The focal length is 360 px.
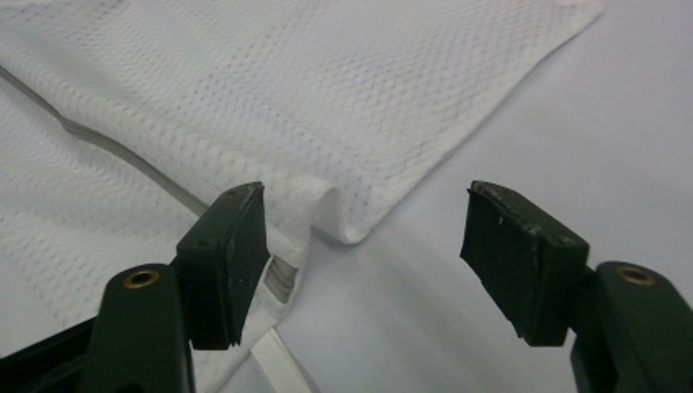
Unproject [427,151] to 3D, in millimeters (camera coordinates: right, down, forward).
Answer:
(40, -22, 176)

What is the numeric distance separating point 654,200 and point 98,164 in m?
0.275

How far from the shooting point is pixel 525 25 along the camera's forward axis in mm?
213

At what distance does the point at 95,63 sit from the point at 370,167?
0.690 feet

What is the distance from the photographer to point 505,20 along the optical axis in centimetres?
21.7

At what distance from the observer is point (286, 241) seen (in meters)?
0.129

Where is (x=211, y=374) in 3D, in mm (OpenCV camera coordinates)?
(-52, 68, 136)

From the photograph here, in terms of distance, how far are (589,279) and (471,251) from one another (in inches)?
1.23

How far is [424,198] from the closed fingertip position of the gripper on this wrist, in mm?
59

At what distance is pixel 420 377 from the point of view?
12.9 cm

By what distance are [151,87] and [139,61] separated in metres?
0.029

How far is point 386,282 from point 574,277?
0.278 ft

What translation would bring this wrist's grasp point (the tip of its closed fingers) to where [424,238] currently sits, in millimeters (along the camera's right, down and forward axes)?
(25, 12, 43)

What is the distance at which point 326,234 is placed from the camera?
0.526 ft

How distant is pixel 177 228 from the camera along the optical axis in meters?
0.169

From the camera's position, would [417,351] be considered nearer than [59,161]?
Yes

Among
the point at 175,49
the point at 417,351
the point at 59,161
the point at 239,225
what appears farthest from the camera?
the point at 175,49

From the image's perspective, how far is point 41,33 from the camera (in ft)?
0.884

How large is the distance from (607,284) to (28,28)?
15.30 inches

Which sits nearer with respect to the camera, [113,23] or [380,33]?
[380,33]

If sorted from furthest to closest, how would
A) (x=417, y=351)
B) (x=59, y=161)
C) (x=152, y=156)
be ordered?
(x=59, y=161) → (x=152, y=156) → (x=417, y=351)

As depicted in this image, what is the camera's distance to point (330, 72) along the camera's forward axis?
21.3 centimetres

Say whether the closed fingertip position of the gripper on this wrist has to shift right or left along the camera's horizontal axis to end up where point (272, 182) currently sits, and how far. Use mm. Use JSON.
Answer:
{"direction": "left", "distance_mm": 36}

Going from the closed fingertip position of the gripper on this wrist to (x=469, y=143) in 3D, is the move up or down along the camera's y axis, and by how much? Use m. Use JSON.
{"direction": "up", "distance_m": 0.033}

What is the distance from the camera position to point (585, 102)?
18.1 centimetres

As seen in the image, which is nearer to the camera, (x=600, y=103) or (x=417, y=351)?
(x=417, y=351)

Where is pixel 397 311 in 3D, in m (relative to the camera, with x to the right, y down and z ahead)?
(0.021, 0.046, 0.141)
